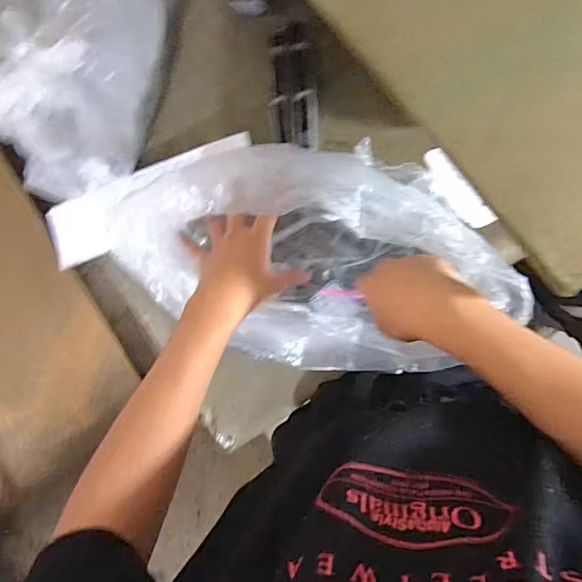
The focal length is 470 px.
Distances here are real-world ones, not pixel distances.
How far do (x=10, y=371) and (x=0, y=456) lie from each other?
0.793 ft

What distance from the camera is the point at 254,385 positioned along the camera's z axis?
0.640m

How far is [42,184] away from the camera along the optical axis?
2.223 ft

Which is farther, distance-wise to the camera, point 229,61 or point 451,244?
point 229,61

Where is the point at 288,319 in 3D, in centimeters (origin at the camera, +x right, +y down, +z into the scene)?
(-0.3, 3.1, 53.9)

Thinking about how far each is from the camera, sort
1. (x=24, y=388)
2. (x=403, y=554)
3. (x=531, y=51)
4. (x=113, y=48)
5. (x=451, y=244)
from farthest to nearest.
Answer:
(x=24, y=388), (x=113, y=48), (x=451, y=244), (x=531, y=51), (x=403, y=554)

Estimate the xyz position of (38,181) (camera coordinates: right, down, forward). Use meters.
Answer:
(-0.368, -0.161, 0.676)

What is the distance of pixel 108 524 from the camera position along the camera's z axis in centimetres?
35.2

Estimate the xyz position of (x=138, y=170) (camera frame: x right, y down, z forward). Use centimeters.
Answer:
(-21.1, -16.8, 64.2)

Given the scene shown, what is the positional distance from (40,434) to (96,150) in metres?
1.116

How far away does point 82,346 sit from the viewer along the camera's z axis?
4.698ft

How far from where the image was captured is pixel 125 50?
57.8 centimetres

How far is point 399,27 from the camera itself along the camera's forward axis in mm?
372

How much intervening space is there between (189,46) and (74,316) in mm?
1029

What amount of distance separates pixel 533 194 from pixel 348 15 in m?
0.206

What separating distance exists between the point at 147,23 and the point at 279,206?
32.4cm

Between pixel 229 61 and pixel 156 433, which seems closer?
pixel 156 433

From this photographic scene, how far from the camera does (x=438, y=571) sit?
254 millimetres

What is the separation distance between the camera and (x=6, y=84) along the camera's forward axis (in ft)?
1.937

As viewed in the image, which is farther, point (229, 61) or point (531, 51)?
point (229, 61)

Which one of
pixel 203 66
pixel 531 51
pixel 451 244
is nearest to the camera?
pixel 531 51

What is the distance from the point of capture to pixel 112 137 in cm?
60.9

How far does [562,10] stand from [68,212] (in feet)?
2.091
